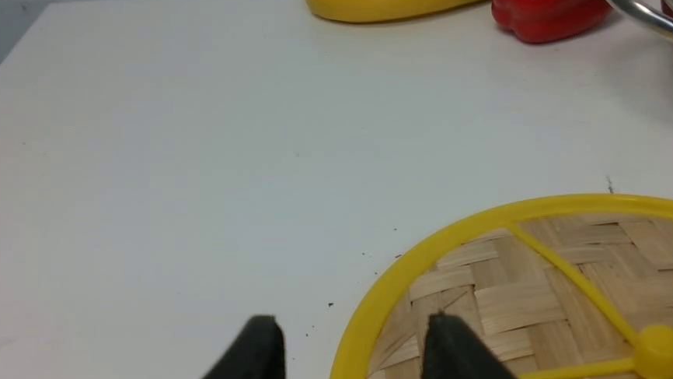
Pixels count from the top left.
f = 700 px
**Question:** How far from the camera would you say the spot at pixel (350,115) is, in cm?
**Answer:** 41.1 cm.

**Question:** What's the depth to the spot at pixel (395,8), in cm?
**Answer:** 47.8 cm.

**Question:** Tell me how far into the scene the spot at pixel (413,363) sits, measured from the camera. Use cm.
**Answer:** 25.9 cm.

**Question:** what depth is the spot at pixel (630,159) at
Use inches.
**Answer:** 14.1 in.

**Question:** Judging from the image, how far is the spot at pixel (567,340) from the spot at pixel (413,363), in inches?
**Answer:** 2.2 in.

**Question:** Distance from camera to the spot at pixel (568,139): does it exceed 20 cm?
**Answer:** Yep.

